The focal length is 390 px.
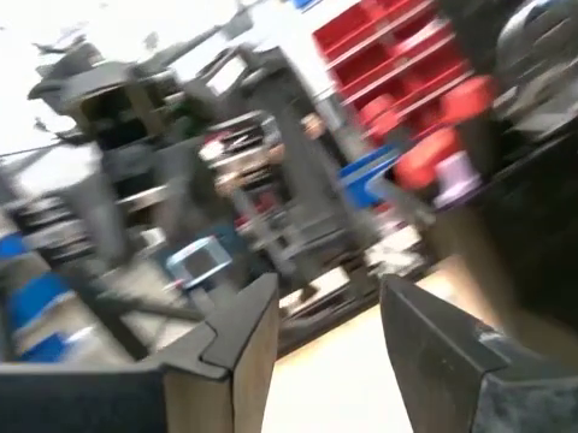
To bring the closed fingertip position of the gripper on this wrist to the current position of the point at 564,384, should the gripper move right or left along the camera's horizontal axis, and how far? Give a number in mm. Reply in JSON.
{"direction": "right", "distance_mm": 20}

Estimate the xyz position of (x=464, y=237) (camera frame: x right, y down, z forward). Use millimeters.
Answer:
(81, 10, 179)

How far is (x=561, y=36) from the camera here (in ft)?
0.47

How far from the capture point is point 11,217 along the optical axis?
0.864 feet

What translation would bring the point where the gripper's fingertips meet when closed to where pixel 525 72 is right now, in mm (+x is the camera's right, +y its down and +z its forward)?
(86, -78, 49)

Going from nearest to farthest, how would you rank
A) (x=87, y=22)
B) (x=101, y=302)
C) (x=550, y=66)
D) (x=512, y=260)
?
(x=550, y=66) → (x=512, y=260) → (x=101, y=302) → (x=87, y=22)

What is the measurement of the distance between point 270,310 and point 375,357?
0.45 metres

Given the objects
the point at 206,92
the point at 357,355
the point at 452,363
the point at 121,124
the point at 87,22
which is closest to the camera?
the point at 452,363

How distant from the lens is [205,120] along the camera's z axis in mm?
383

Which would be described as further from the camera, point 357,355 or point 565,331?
point 357,355

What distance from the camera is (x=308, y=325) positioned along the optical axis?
1.970 feet

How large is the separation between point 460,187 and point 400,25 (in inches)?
125.72

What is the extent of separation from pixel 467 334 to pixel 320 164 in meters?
0.53

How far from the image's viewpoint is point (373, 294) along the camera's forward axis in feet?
1.93

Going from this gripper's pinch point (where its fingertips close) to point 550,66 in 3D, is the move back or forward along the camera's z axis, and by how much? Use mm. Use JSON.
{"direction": "forward", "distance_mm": 43}

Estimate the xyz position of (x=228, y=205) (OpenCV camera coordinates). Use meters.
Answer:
(-0.044, -0.008, 0.282)

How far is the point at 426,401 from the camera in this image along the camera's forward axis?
0.250ft

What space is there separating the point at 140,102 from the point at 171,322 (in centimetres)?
42.8

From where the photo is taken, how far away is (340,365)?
51.9cm

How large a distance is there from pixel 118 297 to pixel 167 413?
60.4 centimetres

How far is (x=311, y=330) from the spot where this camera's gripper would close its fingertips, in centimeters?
51.6

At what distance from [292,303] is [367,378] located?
0.28m

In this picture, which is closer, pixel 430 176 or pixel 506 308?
pixel 430 176

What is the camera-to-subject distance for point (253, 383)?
6.9cm

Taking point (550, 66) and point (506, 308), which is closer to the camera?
point (550, 66)

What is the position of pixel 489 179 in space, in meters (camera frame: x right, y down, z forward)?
(0.089, -0.016, 0.170)

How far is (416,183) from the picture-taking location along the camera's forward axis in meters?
0.17
